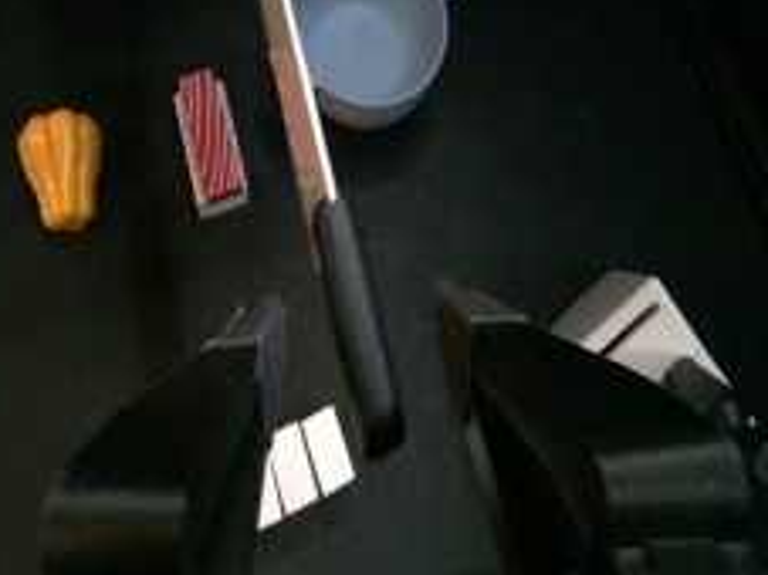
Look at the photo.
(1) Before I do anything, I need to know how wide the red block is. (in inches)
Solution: 2 inches
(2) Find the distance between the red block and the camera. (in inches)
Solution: 18 inches
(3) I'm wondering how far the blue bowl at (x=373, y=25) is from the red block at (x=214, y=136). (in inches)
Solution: 7 inches
